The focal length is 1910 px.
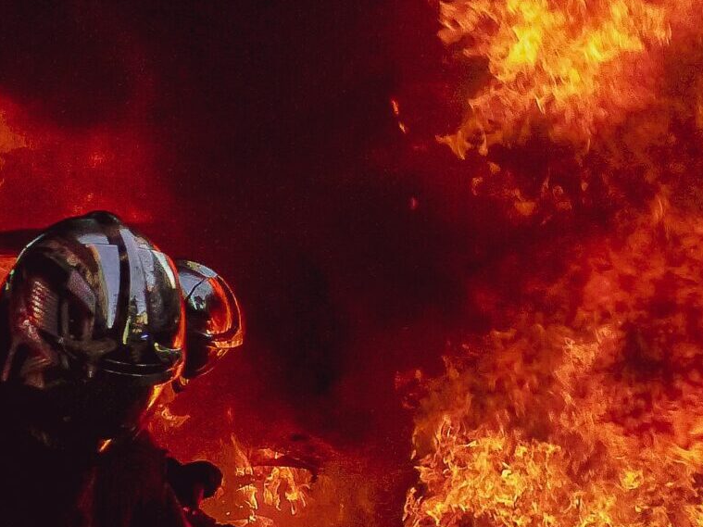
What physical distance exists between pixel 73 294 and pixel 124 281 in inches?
3.8

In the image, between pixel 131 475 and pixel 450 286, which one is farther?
pixel 450 286

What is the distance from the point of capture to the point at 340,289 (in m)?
9.16

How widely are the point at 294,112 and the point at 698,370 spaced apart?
3519mm

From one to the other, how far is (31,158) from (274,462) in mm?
2820

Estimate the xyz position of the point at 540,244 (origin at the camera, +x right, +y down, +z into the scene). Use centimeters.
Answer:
(83, -8, 837)

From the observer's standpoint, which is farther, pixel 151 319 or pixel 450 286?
pixel 450 286

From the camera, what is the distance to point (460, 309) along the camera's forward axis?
8.51 m

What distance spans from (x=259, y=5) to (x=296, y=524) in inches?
119

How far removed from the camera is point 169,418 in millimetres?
8782

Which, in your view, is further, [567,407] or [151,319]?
[567,407]

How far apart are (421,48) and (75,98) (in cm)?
220

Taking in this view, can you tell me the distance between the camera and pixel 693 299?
7212 mm

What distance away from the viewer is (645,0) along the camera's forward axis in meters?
8.47

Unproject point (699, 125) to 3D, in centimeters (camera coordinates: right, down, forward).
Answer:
(155, -62, 845)

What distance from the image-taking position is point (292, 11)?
9.95 m

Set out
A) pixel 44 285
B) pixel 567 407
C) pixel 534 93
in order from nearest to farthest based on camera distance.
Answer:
pixel 44 285
pixel 567 407
pixel 534 93

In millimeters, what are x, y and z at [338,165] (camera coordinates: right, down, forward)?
(-57, -481, 9527)

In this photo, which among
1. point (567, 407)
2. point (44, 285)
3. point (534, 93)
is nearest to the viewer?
point (44, 285)

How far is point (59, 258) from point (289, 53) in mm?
6645

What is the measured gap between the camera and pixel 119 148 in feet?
33.7

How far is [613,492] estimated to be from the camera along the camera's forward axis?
6.85 m

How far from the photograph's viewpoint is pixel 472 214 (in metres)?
8.82
